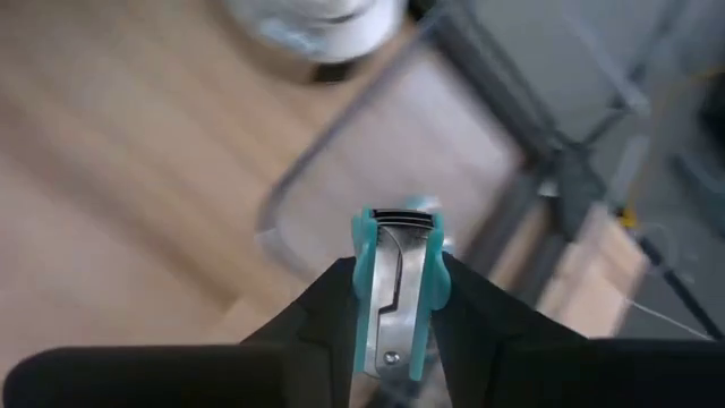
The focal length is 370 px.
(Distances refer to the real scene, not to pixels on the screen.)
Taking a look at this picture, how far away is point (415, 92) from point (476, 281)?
0.240 metres

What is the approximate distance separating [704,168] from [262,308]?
2.696 metres

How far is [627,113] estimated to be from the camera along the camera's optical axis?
254 mm

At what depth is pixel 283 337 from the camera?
0.059 m

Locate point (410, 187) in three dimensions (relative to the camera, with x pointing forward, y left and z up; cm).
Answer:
(28.8, -4.0, 1.5)

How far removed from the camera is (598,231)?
0.367 metres

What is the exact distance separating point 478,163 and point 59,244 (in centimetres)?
29.7

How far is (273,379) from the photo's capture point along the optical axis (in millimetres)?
35

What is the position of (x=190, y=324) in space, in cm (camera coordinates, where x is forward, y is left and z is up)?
(22.0, 10.2, -7.1)

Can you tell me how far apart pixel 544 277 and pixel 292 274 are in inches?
8.52

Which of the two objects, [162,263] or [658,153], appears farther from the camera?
[658,153]

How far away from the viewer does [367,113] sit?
280 millimetres

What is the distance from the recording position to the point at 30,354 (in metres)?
0.189

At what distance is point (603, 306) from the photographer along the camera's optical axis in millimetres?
362

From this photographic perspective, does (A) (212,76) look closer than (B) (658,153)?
Yes

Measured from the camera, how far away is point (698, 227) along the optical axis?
1.967m

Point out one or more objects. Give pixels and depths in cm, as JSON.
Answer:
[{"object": "teal staple remover", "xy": [394, 282], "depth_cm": 9.6}]
